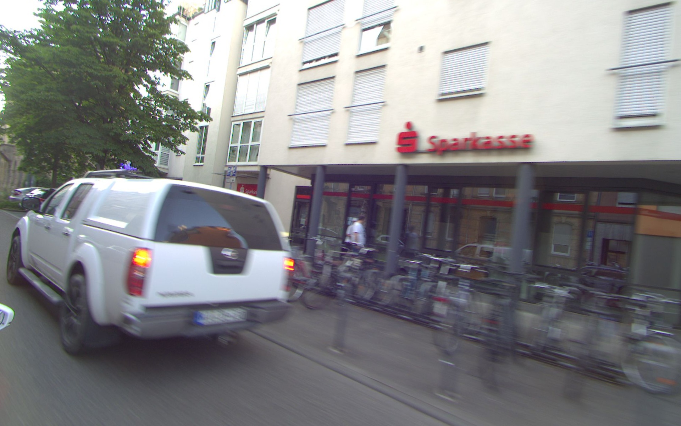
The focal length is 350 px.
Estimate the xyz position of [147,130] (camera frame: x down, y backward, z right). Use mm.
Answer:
(-3887, -15423, -8579)

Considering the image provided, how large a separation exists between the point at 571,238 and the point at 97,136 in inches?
687

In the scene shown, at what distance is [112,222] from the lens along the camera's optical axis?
341cm

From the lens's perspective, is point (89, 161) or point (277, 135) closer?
point (277, 135)

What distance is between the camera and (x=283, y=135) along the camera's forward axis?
13.1m

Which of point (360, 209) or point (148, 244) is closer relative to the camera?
point (148, 244)

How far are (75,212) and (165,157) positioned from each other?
25.1m

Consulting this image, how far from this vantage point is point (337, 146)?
37.2 ft

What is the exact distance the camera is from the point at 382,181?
1215cm

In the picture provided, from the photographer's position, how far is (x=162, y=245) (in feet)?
9.51

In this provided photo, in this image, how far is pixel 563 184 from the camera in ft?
28.9

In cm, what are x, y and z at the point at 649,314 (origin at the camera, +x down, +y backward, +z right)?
(125, -495, 434)

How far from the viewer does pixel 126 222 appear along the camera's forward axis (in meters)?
3.23

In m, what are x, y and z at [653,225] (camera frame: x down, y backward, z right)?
(0.20, -20.33, 18.12)

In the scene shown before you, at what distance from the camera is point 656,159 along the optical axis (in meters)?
6.45

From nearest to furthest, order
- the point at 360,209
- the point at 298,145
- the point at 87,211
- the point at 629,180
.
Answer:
the point at 87,211 < the point at 629,180 < the point at 298,145 < the point at 360,209

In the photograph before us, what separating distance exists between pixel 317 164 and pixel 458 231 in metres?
5.02

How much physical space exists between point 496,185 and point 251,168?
12820 mm

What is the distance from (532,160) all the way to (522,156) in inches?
9.8

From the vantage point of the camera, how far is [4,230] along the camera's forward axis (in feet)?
39.0

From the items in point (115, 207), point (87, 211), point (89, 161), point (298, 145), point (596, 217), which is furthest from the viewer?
point (89, 161)

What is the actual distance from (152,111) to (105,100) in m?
1.84
